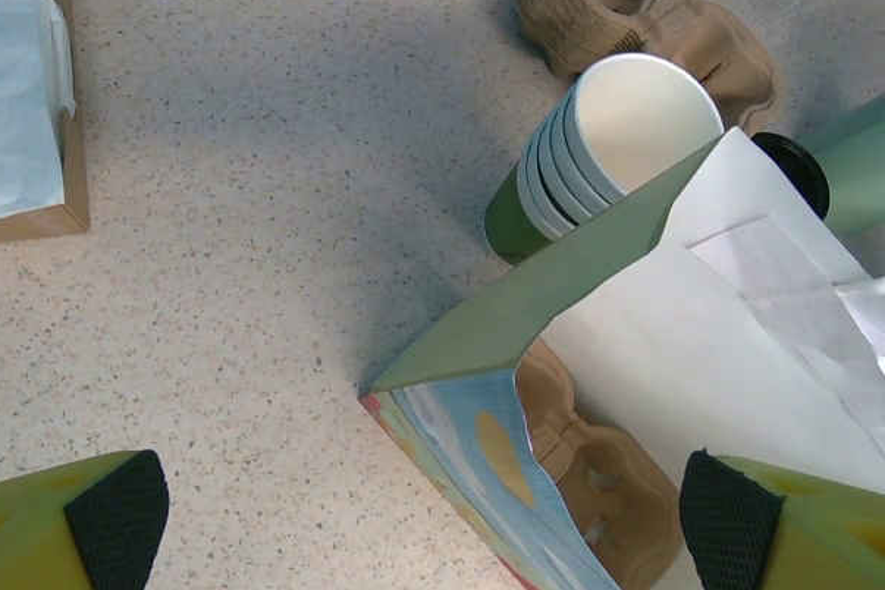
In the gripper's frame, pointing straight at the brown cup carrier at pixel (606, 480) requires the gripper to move down.
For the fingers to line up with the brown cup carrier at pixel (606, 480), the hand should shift 13 centimetres right.
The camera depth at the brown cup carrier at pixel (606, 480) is 39 centimetres.
